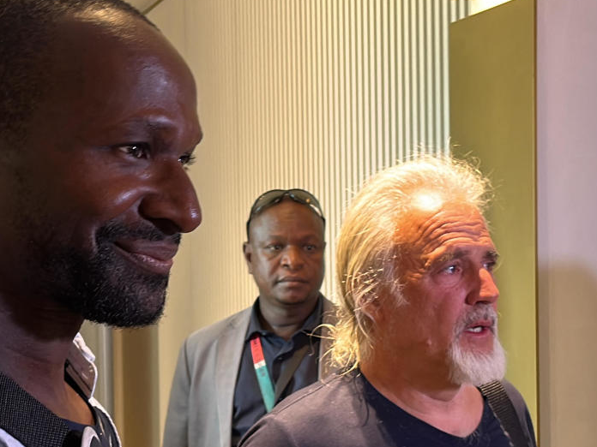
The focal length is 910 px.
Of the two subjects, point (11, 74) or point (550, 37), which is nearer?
point (11, 74)

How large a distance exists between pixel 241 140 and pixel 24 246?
4.26 metres

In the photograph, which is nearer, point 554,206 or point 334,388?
point 334,388

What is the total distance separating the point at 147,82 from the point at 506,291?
6.56ft

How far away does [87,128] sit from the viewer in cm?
89

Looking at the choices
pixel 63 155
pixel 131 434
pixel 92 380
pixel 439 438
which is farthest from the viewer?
pixel 131 434

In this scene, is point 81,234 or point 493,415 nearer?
point 81,234

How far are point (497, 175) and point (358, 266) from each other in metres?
0.85

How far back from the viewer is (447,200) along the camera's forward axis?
213 centimetres

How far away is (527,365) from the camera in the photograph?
2.66m

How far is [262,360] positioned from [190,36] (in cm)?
319

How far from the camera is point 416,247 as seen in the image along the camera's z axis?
2.08m

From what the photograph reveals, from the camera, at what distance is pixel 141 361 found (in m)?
6.58

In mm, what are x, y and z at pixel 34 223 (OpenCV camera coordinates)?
(-259, 0, 892)

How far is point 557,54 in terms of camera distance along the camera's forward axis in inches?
107

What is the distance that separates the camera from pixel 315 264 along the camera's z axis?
3241mm

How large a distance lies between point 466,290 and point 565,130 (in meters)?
0.87

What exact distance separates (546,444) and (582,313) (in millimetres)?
397

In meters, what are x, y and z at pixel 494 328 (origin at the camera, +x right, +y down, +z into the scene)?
(0.45, 0.24, 2.10)

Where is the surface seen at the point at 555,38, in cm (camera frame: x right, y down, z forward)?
(75, -54, 271)

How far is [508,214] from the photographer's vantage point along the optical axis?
273 cm

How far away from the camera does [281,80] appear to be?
15.2 feet

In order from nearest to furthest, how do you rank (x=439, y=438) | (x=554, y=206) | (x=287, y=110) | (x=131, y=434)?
(x=439, y=438)
(x=554, y=206)
(x=287, y=110)
(x=131, y=434)
